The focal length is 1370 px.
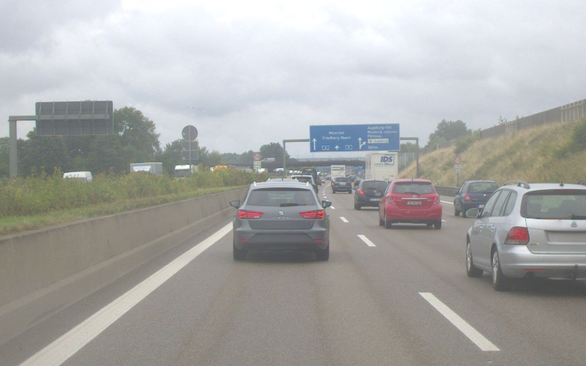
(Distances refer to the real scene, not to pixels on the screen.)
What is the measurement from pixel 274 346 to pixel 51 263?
336 centimetres

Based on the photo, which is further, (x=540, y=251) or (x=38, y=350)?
(x=540, y=251)

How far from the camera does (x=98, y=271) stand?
57.3ft

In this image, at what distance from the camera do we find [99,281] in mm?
17379

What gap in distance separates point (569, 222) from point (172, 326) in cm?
514

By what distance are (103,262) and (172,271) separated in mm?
3655

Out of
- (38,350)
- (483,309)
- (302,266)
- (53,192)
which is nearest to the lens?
(38,350)

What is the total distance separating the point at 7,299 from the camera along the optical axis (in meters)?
12.3

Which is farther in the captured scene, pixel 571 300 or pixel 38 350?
pixel 571 300

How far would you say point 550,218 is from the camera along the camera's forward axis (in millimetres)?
16383

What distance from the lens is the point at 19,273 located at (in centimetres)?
1290

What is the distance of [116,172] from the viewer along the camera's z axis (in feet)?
127

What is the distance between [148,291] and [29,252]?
15.1 feet

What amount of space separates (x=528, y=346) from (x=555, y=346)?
281 mm

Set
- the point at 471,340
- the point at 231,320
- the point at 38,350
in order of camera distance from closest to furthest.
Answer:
1. the point at 38,350
2. the point at 471,340
3. the point at 231,320

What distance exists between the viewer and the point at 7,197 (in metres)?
20.7

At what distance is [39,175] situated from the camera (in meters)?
28.1

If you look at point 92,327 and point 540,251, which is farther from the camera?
point 540,251

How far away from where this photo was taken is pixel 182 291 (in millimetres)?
18148

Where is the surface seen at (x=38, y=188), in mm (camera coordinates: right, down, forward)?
(-4682, 103, 25319)

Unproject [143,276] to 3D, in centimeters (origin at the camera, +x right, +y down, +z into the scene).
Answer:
(-221, 138, 2039)

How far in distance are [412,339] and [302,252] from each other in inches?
389

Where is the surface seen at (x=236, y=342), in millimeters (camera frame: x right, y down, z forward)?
(-515, 1440, 12511)
